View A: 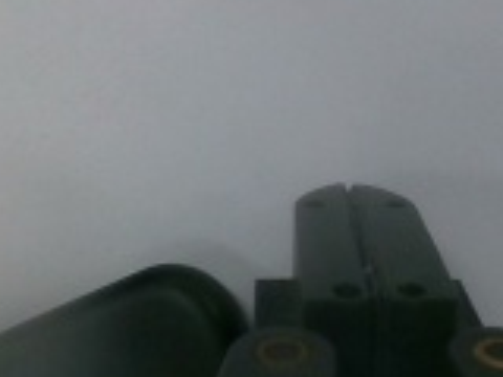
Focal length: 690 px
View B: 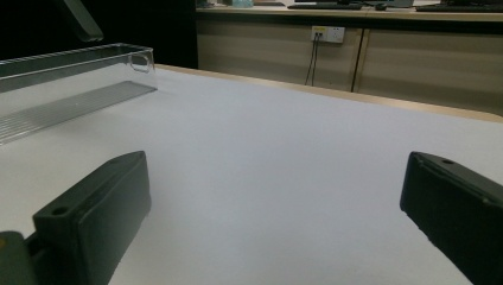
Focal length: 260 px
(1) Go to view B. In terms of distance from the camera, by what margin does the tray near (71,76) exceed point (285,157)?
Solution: about 6.8 centimetres
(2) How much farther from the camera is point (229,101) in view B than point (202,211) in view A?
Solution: 30.3 centimetres
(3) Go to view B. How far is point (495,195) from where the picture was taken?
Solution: about 6.2 centimetres
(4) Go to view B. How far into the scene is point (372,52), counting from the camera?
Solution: about 138.2 centimetres
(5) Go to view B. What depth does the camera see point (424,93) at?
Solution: about 136.4 centimetres
